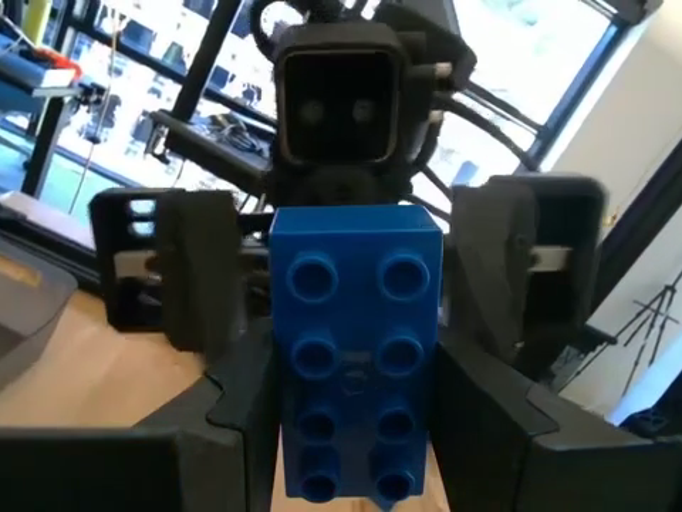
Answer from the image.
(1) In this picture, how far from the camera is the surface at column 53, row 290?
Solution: Roughly 42.1 cm.
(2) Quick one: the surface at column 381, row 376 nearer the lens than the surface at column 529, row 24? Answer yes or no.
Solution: Yes.
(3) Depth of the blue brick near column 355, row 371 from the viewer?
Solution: Roughly 9.1 cm.
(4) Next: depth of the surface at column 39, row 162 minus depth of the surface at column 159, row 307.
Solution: Roughly 174.2 cm.
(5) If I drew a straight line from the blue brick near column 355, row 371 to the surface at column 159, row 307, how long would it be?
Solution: Roughly 12.3 cm.
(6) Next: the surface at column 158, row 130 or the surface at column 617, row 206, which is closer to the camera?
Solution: The surface at column 158, row 130.
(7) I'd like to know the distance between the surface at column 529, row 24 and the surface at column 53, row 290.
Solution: Roughly 370.9 cm.
